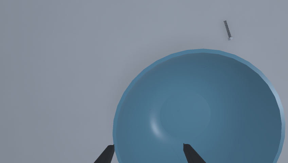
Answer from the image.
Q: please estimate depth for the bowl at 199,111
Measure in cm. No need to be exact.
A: 19 centimeters
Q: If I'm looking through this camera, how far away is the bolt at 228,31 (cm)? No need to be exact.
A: 18 centimeters
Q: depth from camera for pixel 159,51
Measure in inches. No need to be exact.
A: 7 inches
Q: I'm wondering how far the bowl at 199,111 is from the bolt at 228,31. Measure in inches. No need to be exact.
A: 4 inches
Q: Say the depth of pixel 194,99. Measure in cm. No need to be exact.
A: 19 centimeters
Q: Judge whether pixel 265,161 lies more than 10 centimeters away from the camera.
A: Yes
